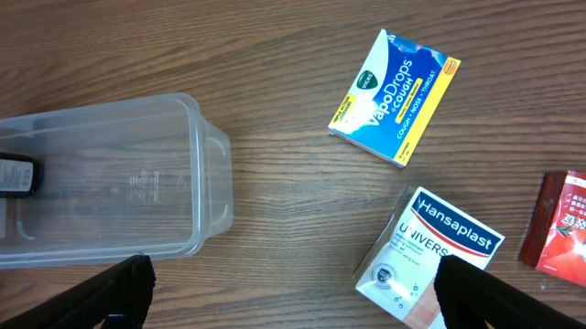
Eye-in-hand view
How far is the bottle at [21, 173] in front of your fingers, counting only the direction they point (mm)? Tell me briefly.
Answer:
About 243 millimeters.
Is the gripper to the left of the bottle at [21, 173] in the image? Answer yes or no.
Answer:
no
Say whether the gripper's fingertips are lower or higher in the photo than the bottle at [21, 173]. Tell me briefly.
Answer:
The gripper's fingertips are lower in the photo.
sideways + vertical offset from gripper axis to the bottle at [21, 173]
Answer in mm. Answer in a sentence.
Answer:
The gripper should go 326 millimeters to the left and 87 millimeters down.
